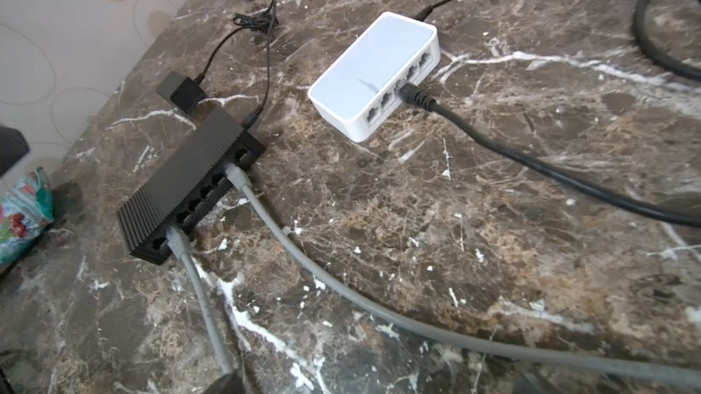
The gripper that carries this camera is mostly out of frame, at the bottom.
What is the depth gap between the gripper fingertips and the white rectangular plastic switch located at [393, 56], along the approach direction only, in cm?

19.6

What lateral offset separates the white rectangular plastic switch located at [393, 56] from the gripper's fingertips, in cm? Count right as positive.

1.3

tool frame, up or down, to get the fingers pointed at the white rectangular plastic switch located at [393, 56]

up

